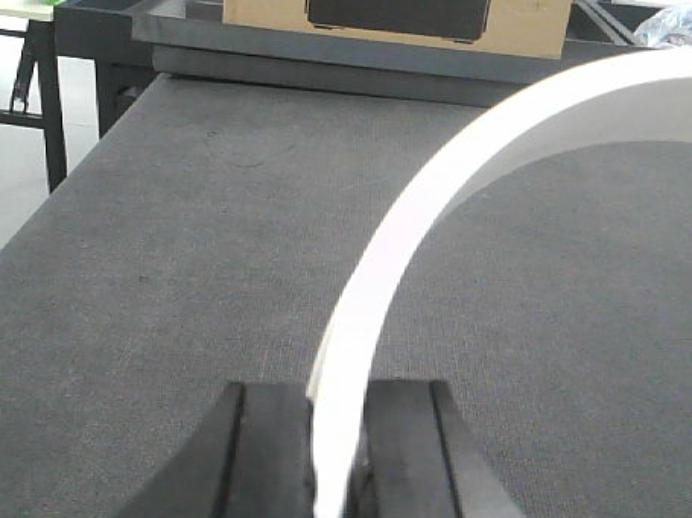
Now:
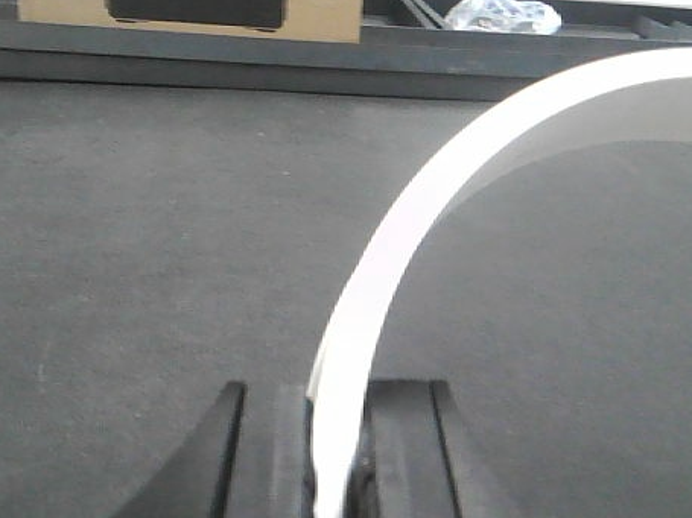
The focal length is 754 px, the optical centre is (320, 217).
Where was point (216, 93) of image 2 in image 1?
[405, 104]
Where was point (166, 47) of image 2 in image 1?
[360, 55]
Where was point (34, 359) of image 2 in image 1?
[251, 374]
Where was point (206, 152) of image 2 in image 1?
[400, 167]
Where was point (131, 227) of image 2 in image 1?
[333, 241]
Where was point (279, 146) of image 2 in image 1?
hidden
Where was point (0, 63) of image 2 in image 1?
[200, 63]
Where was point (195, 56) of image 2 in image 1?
[388, 66]
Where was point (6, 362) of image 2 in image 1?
[226, 374]
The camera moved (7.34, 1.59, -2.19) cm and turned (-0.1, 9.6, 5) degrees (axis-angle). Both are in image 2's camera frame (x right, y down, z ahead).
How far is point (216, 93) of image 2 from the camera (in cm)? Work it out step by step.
Match in image 1: (405, 104)
Lens distortion: small
Without the rotation = (405, 104) rotated by (0.1, -9.6, -5) degrees = (268, 102)
Shift in x = 268 - 216 = 52 px
Pixels from centre = 268 - 320 = -52 px
Depth = (focal length * move right - pixels from centre * move ahead) / shift = (754 * 7.34 - (-52) * (-2.19)) / 52 = (5534.36 - 113.88) / 52 = 5420.48 / 52 = 104.2 cm
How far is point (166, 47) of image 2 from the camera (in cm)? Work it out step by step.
Match in image 1: (360, 55)
Lens distortion: small
Without the rotation = (360, 55) rotated by (0.1, -9.6, -5) degrees = (219, 55)
Shift in x = 219 - 166 = 53 px
Pixels from centre = 219 - 320 = -101 px
Depth = (focal length * move right - pixels from centre * move ahead) / shift = (754 * 7.34 - (-101) * (-2.19)) / 53 = (5534.36 - 221.19) / 53 = 5313.17 / 53 = 100.2 cm
